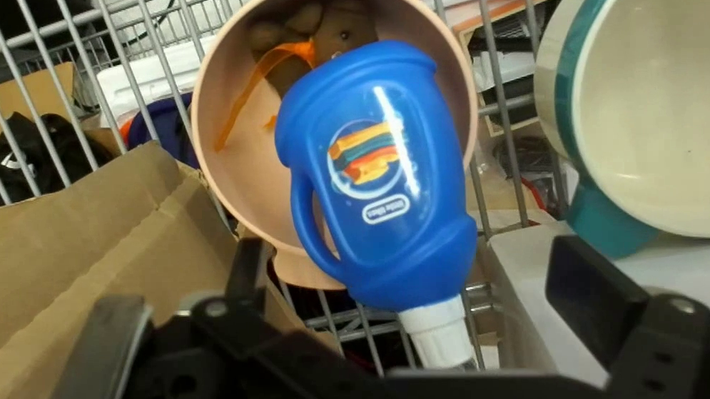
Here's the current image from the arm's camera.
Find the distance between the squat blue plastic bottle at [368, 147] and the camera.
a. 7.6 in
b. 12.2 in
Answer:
a
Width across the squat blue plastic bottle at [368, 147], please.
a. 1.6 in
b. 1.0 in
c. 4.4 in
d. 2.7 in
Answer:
d
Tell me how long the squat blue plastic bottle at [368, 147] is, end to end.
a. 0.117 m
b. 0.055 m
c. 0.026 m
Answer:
a
